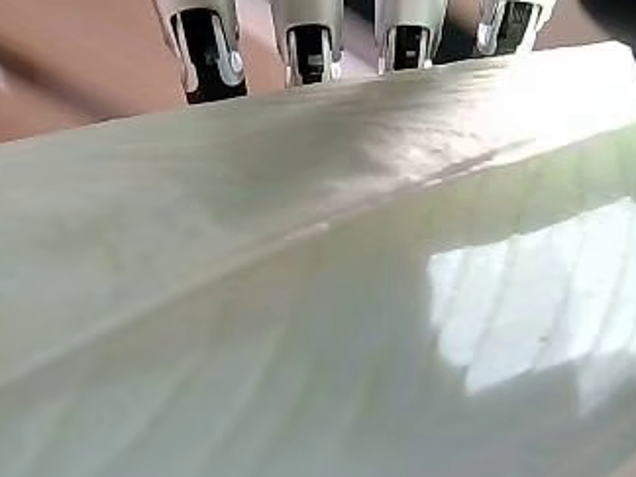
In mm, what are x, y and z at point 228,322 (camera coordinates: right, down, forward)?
(-12, 11, 84)

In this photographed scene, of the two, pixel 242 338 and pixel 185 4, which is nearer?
pixel 242 338

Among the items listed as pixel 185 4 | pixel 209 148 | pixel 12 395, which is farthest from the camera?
pixel 185 4

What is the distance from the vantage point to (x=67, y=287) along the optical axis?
82 millimetres

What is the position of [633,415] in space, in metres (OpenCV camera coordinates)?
(0.050, 0.028, 0.095)

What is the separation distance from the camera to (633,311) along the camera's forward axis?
9.8 centimetres

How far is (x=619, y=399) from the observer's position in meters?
0.095

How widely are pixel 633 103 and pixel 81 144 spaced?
0.098m

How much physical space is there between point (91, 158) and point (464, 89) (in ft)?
0.215

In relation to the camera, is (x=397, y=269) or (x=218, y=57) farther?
(x=218, y=57)

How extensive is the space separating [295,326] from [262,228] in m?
0.015

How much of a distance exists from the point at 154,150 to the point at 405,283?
0.145 ft

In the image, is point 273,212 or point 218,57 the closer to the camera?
point 273,212

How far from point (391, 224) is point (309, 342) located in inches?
0.85

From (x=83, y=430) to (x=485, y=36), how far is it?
11.3 centimetres

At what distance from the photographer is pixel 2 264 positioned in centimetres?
8.2

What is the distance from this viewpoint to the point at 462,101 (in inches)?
4.30

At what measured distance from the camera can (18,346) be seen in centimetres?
7.7

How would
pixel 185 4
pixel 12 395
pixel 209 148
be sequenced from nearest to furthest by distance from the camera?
1. pixel 12 395
2. pixel 209 148
3. pixel 185 4

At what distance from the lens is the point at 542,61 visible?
0.393 ft

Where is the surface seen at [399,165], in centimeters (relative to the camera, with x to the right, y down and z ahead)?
(1.3, -1.2, 9.8)

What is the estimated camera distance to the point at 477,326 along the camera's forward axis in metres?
0.092

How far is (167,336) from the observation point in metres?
0.082
